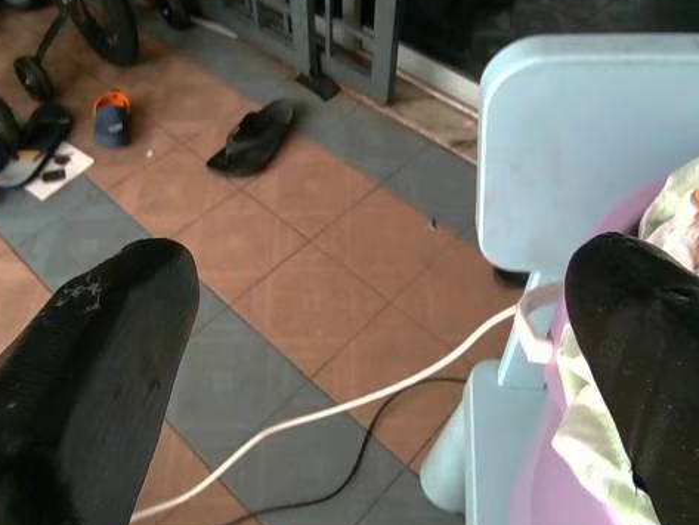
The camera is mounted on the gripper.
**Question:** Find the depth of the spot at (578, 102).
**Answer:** 0.370 meters

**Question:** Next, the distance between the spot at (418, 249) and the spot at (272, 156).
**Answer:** 0.354 meters

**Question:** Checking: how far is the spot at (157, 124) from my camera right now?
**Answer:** 1.233 meters

